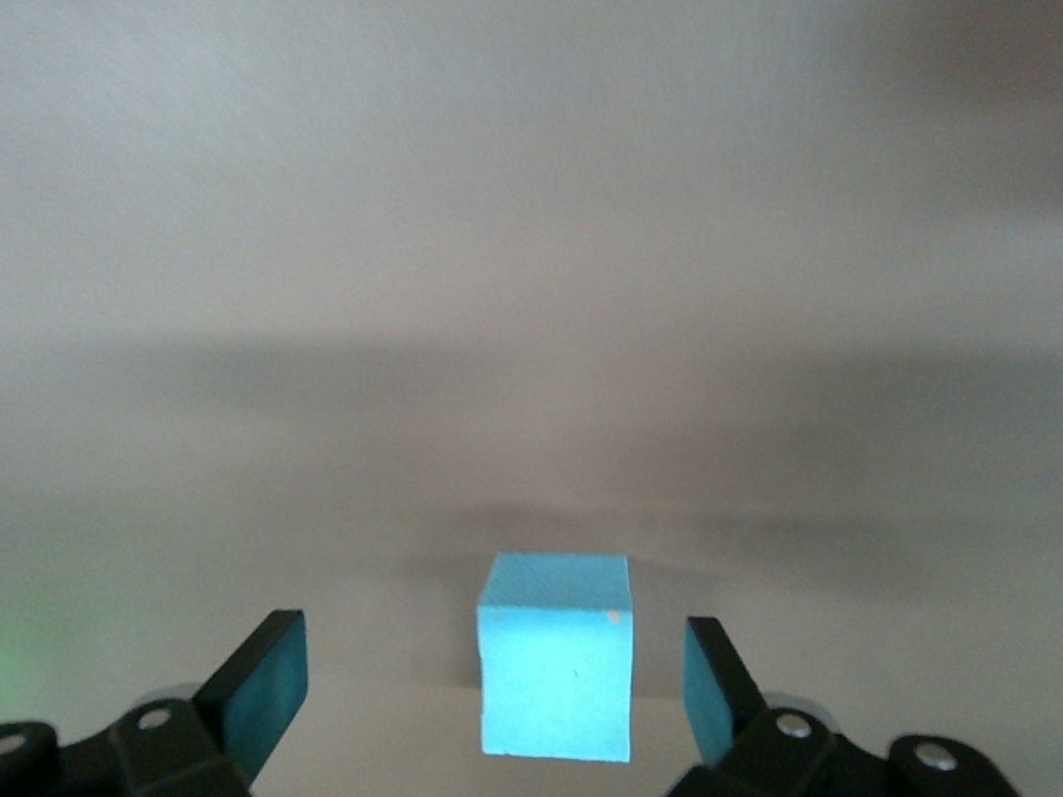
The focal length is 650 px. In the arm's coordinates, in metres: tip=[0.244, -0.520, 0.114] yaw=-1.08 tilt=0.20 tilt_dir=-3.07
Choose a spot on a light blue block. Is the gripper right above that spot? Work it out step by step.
Light blue block: at (555, 623)
Spot straight below the gripper: (536, 471)
Gap right in the image: about 0.011 m
Gap up in the image: about -0.040 m
Image right, in the arm's axes = (cos(yaw), sin(yaw)) = (cos(-1.08), sin(-1.08)) = (0.471, -0.882)
Image up, in the arm's axes = (-sin(yaw), cos(yaw)) = (0.882, 0.471)
Move = gap right * image right + gap up * image up = 0.011 * (0.471, -0.882) + (-0.040) * (0.882, 0.471) = (-0.030, -0.029) m
Target = tip + move = (0.244, -0.520) + (-0.030, -0.029) = (0.214, -0.549) m
Distance to move = sqrt((-0.030)^2 + (-0.029)^2) = 0.042 m
Lined up (within 0.02 m)? 0.042 >= 0.02, so no
